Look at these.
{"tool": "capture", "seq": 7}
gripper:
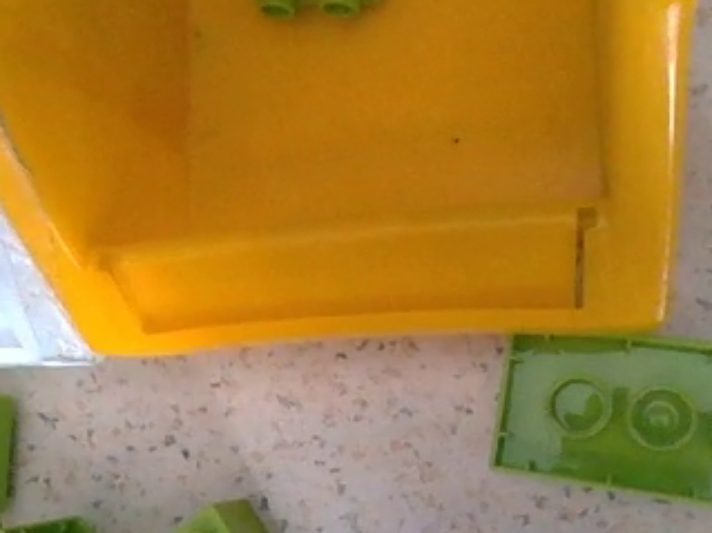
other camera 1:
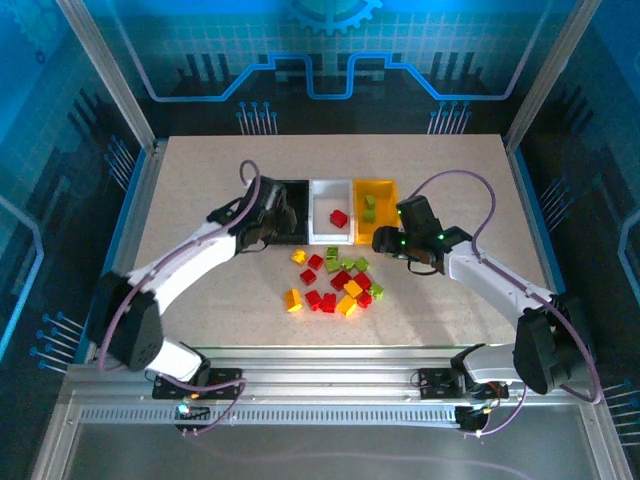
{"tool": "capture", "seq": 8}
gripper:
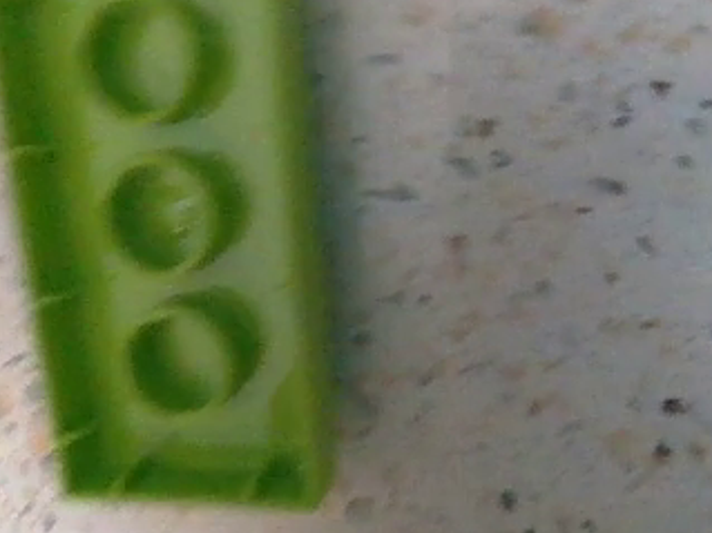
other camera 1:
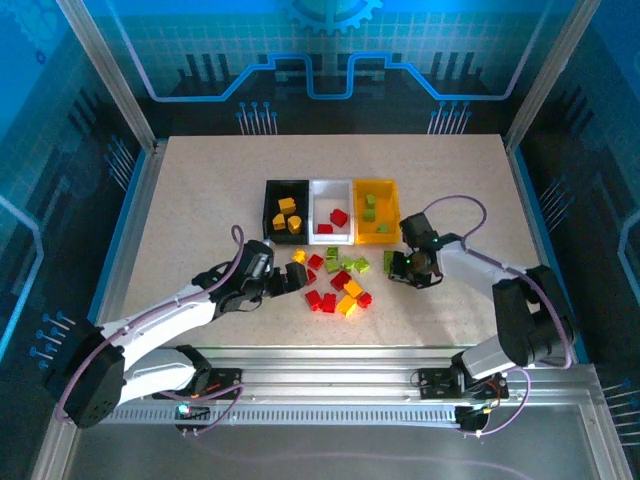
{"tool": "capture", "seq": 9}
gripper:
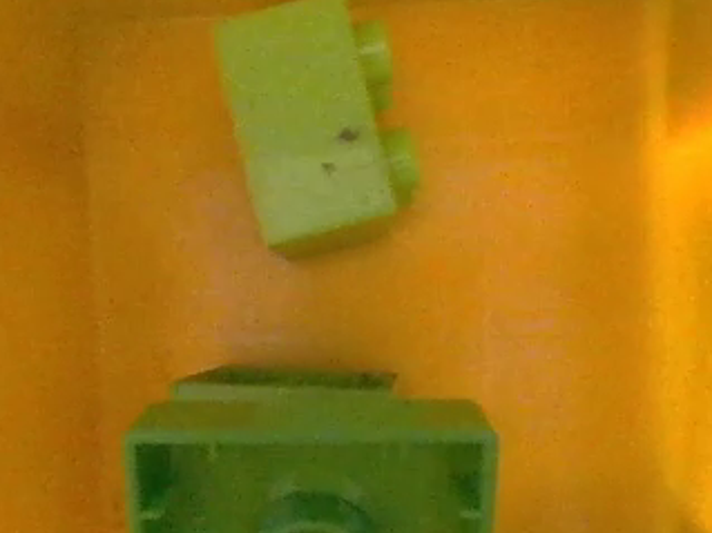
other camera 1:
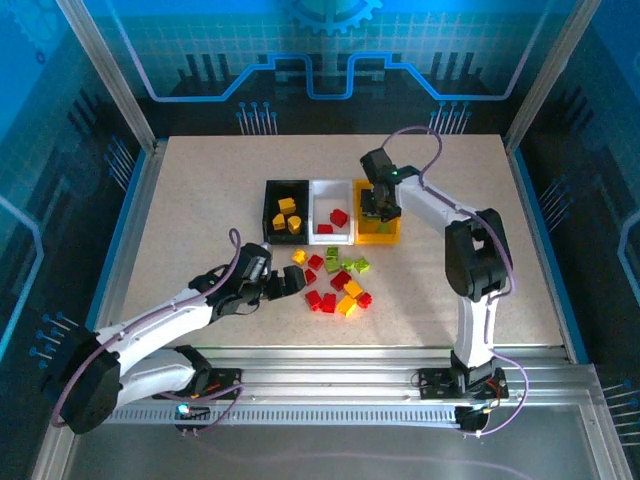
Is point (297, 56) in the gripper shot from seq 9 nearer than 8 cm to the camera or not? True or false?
false
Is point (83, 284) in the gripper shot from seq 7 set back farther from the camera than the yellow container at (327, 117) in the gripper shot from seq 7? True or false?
false
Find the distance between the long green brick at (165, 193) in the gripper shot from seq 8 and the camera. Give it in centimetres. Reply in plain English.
The photo places the long green brick at (165, 193) in the gripper shot from seq 8 at a depth of 9.5 cm.
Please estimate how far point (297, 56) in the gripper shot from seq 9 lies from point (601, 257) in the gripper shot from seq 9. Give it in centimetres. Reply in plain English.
The distance of point (297, 56) in the gripper shot from seq 9 from point (601, 257) in the gripper shot from seq 9 is about 6.3 cm.
